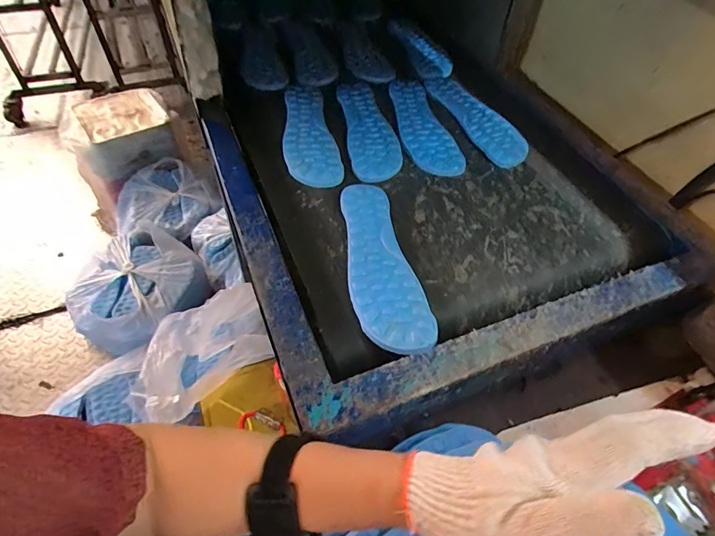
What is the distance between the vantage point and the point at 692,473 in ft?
0.986

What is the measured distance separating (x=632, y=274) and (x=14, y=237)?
170.6 cm

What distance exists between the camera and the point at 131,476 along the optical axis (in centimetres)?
26.4

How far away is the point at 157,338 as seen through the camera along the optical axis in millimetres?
881

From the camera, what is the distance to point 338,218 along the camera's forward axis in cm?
57.9

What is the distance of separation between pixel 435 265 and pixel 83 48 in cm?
245.7

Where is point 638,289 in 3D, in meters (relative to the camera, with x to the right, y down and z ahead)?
(0.342, 0.026, 0.517)

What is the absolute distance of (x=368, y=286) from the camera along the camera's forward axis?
1.629 ft

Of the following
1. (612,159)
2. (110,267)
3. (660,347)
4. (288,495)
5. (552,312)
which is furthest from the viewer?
(110,267)

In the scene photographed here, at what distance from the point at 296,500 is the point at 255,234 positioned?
341 millimetres

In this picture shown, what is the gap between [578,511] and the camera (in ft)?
0.677

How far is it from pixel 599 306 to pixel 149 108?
1.298m

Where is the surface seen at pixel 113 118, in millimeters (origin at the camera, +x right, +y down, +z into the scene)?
(-718, -441, 1238)

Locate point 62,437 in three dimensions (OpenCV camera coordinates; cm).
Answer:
(-16.9, 9.7, 24.0)

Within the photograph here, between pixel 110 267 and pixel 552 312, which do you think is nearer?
pixel 552 312

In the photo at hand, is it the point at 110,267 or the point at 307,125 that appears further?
the point at 110,267

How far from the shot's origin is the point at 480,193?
625 mm

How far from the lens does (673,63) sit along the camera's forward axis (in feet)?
1.926

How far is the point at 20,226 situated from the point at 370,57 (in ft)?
4.332

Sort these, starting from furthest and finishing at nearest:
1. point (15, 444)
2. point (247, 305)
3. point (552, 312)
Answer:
point (247, 305) → point (552, 312) → point (15, 444)

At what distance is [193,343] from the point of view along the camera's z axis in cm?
92.4

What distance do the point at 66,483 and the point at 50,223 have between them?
151.9cm

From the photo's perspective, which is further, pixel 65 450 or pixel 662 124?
pixel 662 124
